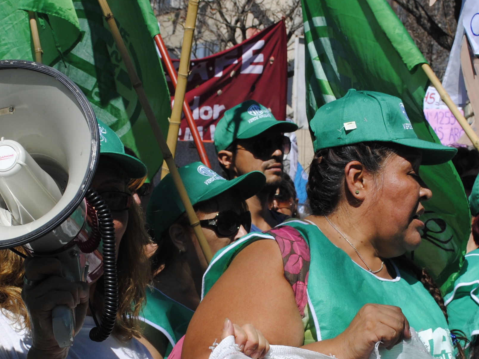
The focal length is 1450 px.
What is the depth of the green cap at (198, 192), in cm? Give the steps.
Edges: (149, 229), (262, 173)
True span ≈ 24.8 cm
Span in pixels = sqrt((262 - 149)^2 + (229 - 173)^2) = 126 px
Distance = focal length * true span / span in pixels = 1450 * 24.8 / 126 = 285.4 cm
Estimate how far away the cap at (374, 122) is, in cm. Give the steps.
Edges: (311, 128), (454, 148)
True span ≈ 23.8 cm
Span in pixels = sqrt((454 - 311)^2 + (148 - 128)^2) = 144 px
Distance = focal length * true span / span in pixels = 1450 * 23.8 / 144 = 239.7 cm
